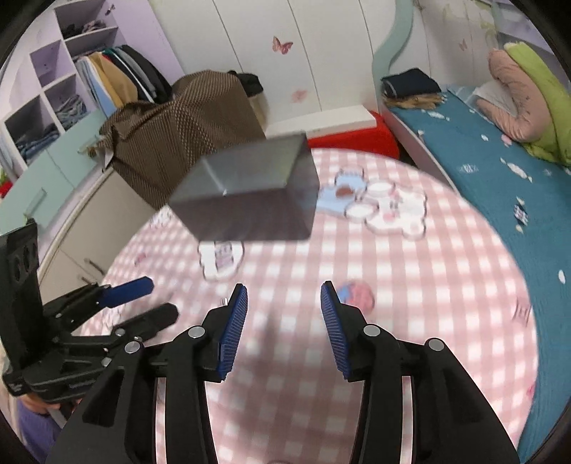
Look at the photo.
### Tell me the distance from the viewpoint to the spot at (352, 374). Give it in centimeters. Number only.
6.3

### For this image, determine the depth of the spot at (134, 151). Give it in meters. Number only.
0.706

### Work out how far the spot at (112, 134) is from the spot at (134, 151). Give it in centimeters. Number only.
16.2

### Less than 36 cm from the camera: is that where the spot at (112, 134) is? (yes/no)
no

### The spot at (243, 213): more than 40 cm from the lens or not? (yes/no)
no

